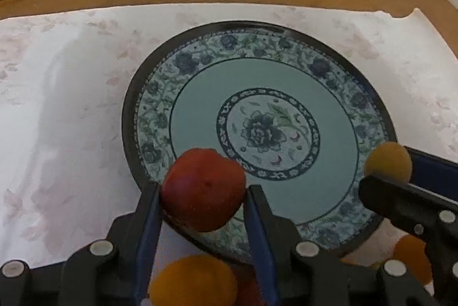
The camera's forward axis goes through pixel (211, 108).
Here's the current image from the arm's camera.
- In centimetres, what is the displacement from the camera's optical center to the red apple? Use the axes x forward, y left, z up.
= 10.3, -0.1, -2.6
